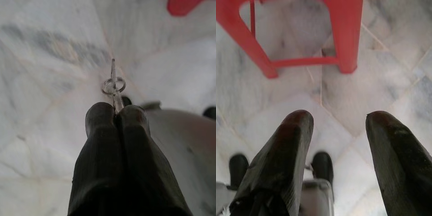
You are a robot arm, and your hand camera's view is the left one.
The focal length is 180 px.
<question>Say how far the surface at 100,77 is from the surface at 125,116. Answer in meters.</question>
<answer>0.531</answer>
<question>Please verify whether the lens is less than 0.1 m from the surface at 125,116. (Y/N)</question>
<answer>Y.</answer>
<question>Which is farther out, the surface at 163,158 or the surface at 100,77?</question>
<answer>surface at 100,77</answer>
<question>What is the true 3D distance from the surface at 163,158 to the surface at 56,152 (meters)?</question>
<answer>0.636</answer>
